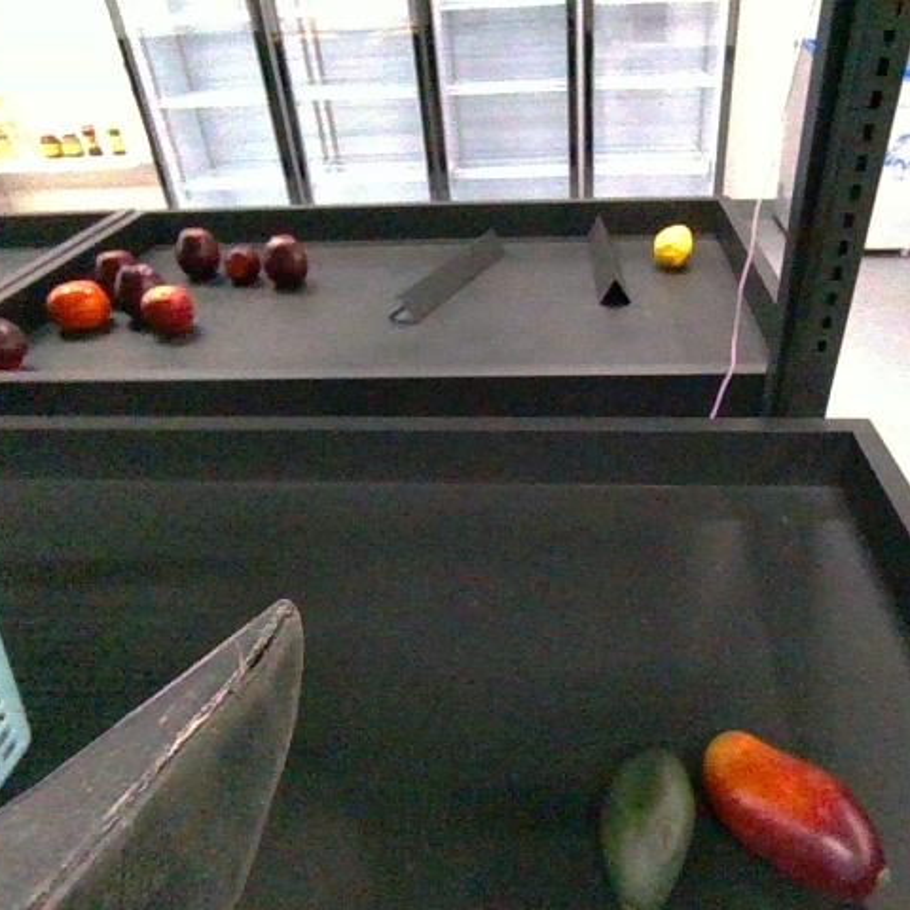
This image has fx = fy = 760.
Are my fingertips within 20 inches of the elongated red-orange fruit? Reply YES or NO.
YES

